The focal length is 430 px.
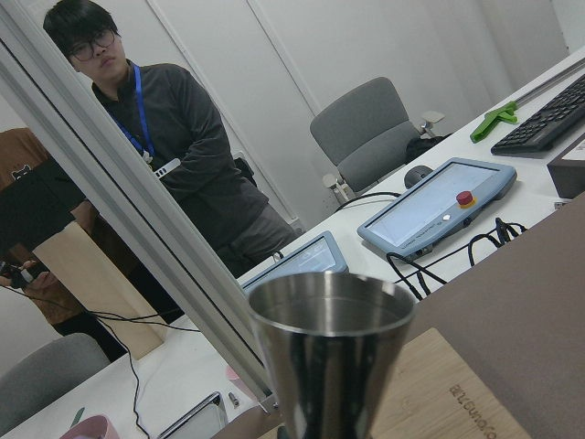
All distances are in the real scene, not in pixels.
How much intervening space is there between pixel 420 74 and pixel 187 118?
1.629 metres

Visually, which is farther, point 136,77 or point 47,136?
point 136,77

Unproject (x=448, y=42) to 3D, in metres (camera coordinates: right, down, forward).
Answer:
(0.870, -1.006, 2.379)

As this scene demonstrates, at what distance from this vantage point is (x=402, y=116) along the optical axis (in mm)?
2028

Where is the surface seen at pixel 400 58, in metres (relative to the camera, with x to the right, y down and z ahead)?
(0.610, -0.923, 2.406)

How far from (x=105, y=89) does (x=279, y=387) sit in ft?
4.524

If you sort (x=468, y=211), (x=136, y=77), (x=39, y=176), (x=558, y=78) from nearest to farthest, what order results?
(x=468, y=211), (x=39, y=176), (x=558, y=78), (x=136, y=77)

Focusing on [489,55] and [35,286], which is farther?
[489,55]

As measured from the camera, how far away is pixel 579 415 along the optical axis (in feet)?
1.083

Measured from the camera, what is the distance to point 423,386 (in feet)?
1.361

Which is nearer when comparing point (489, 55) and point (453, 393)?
point (453, 393)

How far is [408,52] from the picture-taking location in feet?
7.882

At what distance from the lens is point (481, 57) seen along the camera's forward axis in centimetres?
210.3

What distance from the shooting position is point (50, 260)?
1045 mm

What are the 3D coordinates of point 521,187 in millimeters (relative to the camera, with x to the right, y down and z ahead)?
(437, -67, 812)

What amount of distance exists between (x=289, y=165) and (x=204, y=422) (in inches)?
72.58

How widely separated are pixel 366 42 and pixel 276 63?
51.7 centimetres

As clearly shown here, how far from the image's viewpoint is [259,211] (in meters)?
1.495

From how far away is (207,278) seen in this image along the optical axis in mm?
461

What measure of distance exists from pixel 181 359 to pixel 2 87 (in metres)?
0.781

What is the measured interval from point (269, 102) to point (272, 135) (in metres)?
0.177

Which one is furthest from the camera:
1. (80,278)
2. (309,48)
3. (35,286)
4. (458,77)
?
(458,77)

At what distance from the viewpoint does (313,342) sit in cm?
14.4
